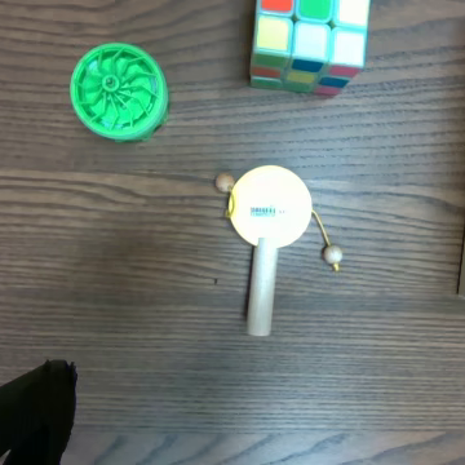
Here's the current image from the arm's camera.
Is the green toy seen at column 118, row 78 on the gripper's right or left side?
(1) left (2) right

(1) left

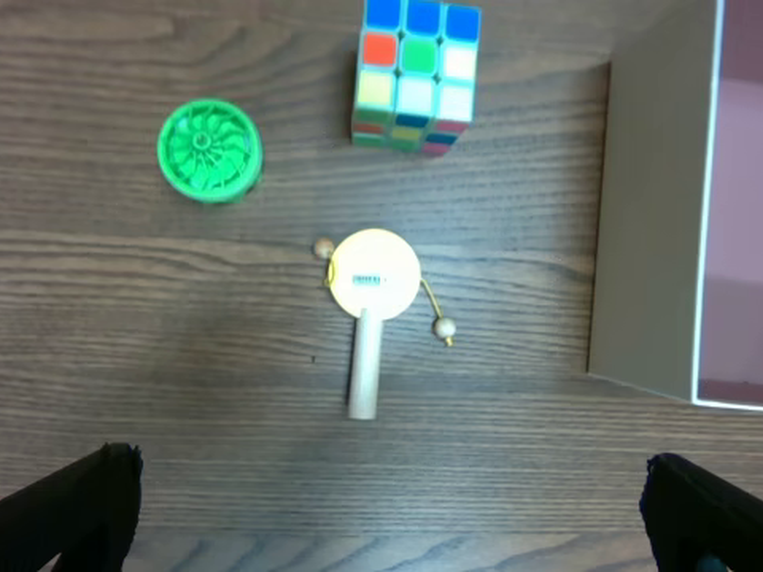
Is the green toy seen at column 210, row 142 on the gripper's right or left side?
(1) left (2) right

(1) left

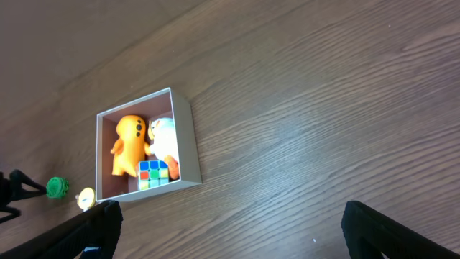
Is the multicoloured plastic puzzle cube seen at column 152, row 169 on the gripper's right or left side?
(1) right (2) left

(2) left

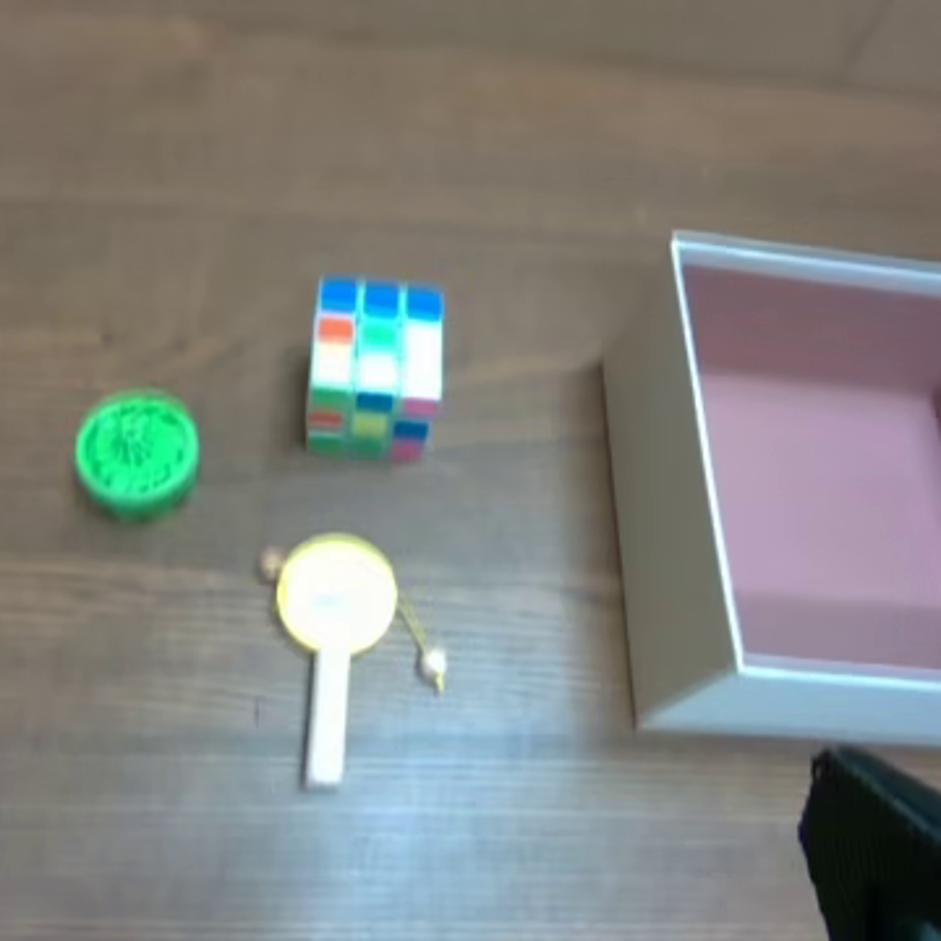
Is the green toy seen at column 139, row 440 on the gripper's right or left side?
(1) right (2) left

(2) left

